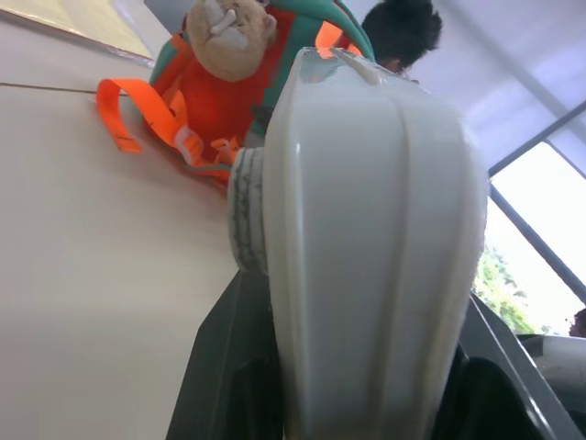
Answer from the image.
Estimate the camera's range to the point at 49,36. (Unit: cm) 33.6 cm.
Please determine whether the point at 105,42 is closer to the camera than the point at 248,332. No.
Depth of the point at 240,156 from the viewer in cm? 6.7 cm.
